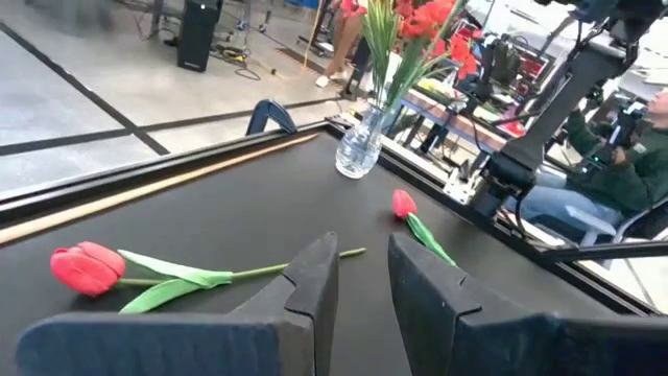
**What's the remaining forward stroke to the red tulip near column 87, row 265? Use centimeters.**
approximately 11.8 cm

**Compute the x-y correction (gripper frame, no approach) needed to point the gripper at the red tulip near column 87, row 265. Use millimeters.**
left: 196 mm, down: 83 mm

